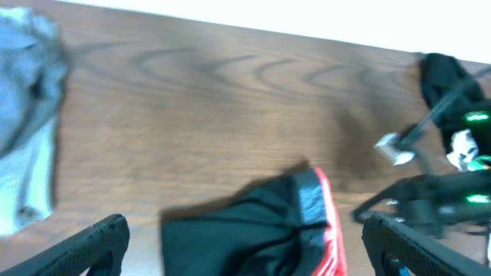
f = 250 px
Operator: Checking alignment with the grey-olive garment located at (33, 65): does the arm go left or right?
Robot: left
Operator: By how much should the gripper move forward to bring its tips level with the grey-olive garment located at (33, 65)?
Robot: approx. 8.9in
